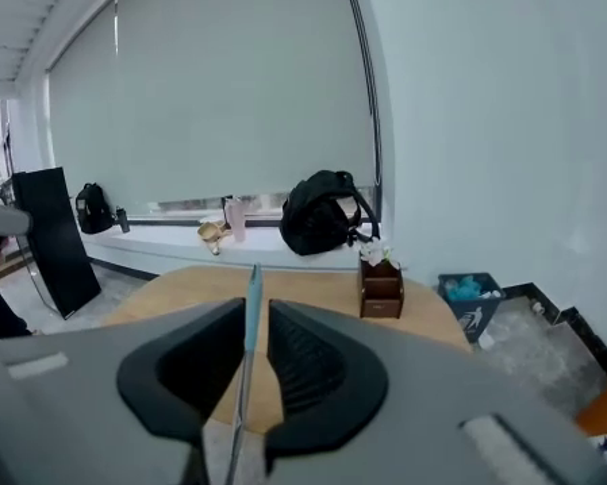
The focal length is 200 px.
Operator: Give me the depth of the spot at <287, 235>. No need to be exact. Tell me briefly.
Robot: Somewhere near 0.94 m.
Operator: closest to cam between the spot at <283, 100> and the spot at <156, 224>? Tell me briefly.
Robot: The spot at <283, 100>, by the look of it.
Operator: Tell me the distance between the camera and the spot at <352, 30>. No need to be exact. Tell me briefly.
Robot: Roughly 0.69 m.
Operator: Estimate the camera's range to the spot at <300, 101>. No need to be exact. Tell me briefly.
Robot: 0.88 m, roughly.
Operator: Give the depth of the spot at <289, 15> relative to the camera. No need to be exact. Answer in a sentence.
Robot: Its depth is about 0.66 m.
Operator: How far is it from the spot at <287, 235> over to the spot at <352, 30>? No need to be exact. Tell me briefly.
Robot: Approximately 1.08 m.
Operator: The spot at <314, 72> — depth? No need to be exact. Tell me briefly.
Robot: Close to 0.81 m.
